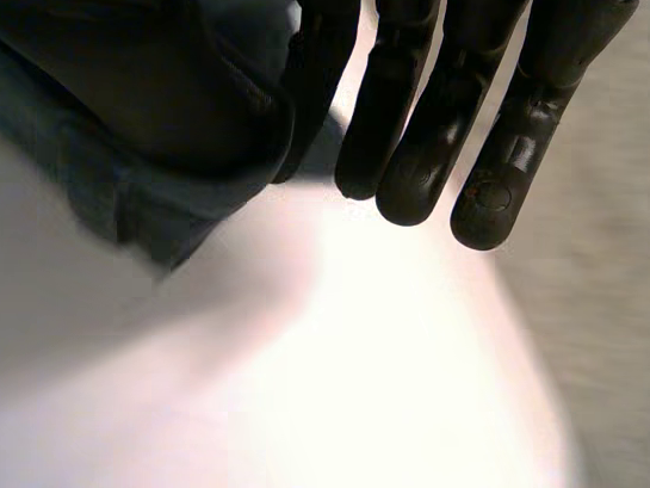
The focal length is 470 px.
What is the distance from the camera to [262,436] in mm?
200

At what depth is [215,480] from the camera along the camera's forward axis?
175 mm

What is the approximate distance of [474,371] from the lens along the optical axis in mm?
425

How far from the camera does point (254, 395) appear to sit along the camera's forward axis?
205mm

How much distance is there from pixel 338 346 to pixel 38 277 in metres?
0.160

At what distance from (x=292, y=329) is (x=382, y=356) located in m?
0.086

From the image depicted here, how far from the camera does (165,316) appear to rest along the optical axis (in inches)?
7.25

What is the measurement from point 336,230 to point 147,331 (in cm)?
16.7

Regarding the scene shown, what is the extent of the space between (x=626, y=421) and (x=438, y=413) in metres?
0.433

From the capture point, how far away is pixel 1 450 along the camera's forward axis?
128 millimetres

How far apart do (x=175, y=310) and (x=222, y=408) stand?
43 mm

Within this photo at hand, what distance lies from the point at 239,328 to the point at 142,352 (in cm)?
5.0

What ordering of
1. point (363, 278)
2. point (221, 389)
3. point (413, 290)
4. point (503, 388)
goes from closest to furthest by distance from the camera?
point (221, 389)
point (363, 278)
point (413, 290)
point (503, 388)

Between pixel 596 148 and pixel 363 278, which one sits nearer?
pixel 363 278

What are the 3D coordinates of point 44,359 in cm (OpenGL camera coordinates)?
(-8.5, -3.5, -14.4)

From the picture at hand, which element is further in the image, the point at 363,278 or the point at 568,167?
the point at 568,167

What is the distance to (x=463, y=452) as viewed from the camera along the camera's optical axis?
346mm

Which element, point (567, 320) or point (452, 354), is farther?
point (567, 320)

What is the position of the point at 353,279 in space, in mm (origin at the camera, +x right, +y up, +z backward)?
(19, -24, -312)

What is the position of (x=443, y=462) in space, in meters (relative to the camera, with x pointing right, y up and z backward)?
(0.079, -0.147, -0.315)

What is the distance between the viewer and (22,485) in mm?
129

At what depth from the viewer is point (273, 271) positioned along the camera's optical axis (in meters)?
0.248

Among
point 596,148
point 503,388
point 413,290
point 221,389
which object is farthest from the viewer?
point 596,148
